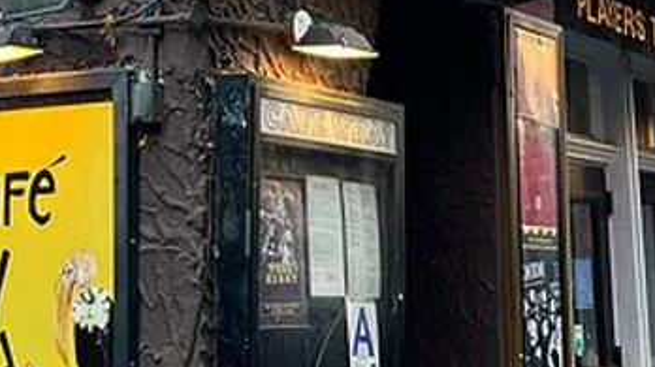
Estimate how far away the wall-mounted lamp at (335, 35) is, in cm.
602.7
